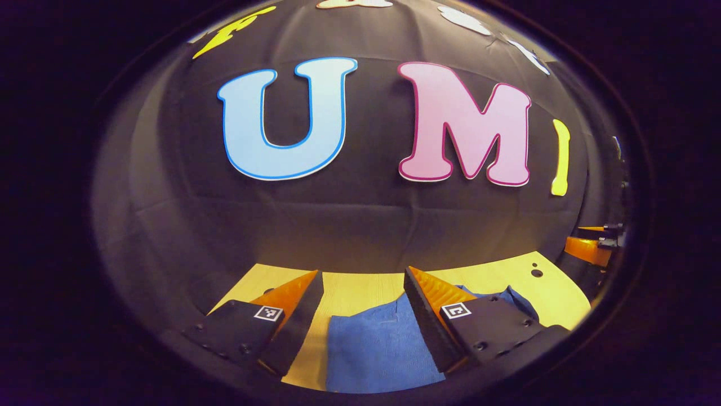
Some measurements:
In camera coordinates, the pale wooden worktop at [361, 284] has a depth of 47 cm.
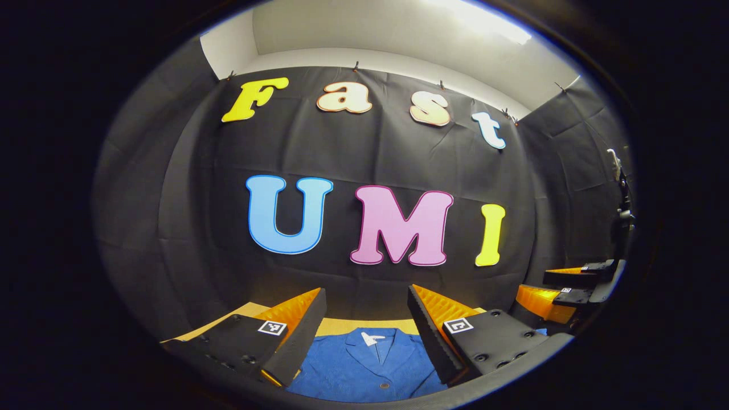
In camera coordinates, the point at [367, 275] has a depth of 63 cm.
